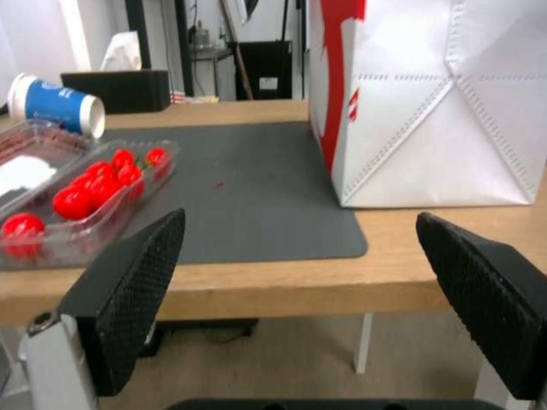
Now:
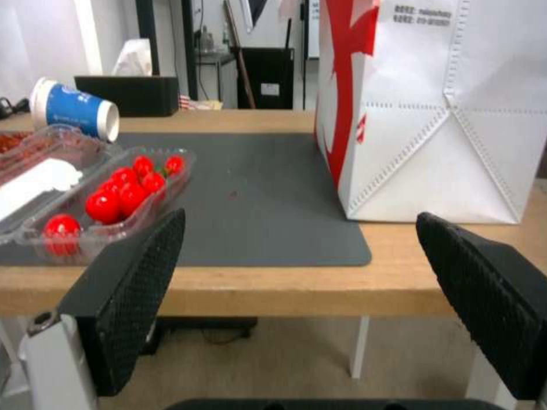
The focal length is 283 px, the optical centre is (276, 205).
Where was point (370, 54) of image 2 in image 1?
[361, 18]
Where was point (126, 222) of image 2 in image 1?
[90, 218]
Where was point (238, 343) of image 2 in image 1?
[239, 341]
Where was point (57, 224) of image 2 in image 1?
[17, 224]
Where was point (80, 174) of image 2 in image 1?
[53, 170]
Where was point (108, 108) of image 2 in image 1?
[92, 103]
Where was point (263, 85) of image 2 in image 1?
[261, 79]
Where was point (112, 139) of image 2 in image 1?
[97, 136]
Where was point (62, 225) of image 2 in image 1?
[23, 225]
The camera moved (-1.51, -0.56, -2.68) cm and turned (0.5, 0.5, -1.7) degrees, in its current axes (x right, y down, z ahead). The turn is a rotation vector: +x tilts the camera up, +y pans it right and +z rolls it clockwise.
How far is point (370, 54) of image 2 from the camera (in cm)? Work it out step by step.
In image 1: (361, 18)
Lens distortion: small, but non-square pixels can throw off triangulation
Depth: about 25.4 cm
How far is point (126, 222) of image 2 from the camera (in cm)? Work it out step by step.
In image 1: (90, 218)
Lens distortion: small
With the camera's turn undone = (90, 218) rotated by (-0.5, -0.5, 1.7) degrees = (86, 215)
Shift in x = 86 - 126 = -40 px
Pixels from centre = 86 - 276 = -190 px
Depth = (focal length * move right - pixels from centre * move ahead) / shift = (283 * (-1.51) - (-190) * (-2.68)) / (-40) = (-427.33 - 509.2) / (-40) = -936.53 / (-40) = 23.4 cm
